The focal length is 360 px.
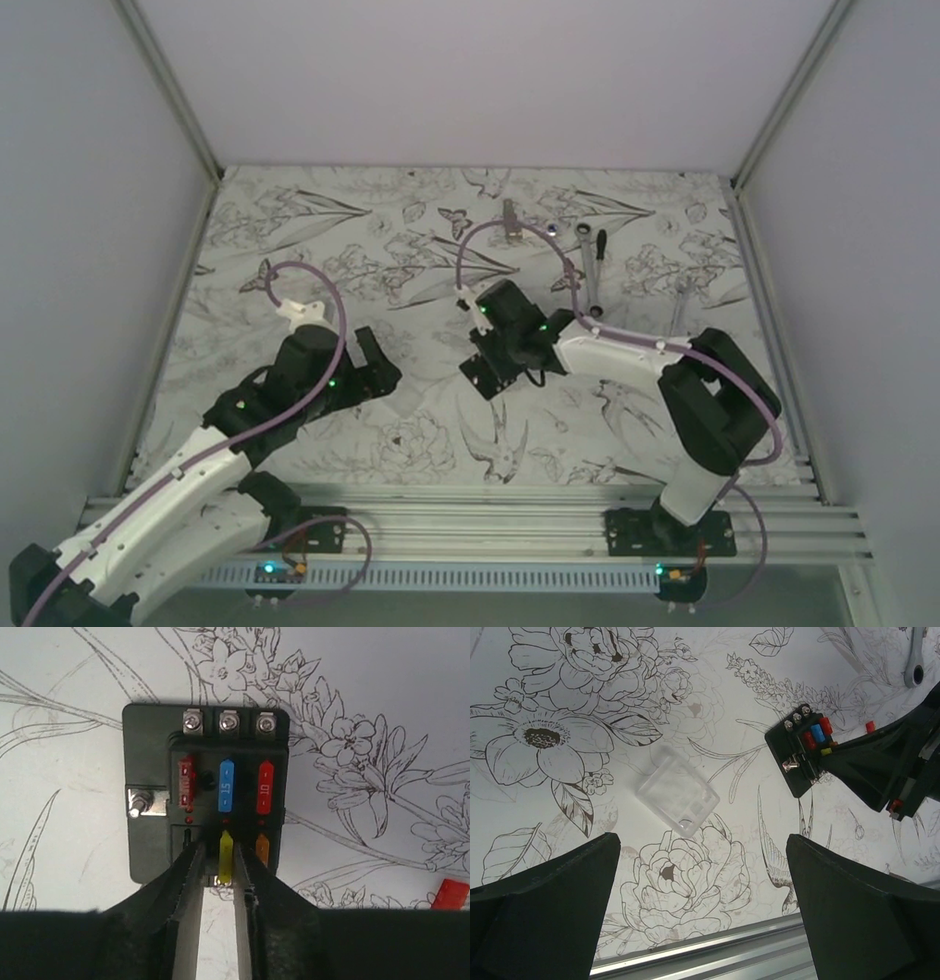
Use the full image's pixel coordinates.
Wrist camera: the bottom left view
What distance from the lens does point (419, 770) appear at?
0.539 ft

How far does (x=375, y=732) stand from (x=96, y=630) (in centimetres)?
12.4

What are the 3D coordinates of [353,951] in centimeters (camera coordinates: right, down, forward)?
(1.1, 1.3, 3.3)

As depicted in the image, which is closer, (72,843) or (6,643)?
(6,643)

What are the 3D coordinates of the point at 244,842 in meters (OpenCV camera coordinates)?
(0.004, 0.016, 0.153)

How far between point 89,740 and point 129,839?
0.159ft

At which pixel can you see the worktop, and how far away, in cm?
(36, 666), 15.0 cm

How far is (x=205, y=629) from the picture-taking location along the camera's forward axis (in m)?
0.15

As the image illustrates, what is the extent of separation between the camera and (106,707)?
6.11 inches

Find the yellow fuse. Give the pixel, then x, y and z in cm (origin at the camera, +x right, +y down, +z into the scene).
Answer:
(225, 841), at (-0.4, 1.5, 14.4)

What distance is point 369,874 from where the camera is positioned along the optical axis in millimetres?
181

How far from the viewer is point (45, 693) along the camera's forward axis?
0.15 meters

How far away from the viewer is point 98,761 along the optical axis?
0.16 metres

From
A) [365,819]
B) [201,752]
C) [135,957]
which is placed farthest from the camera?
[365,819]

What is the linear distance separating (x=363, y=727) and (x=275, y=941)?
0.423 feet

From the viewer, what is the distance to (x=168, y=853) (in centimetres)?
16.1

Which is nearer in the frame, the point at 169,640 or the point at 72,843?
the point at 169,640

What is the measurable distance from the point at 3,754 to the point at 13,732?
0.46 inches

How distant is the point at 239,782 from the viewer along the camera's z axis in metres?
0.15
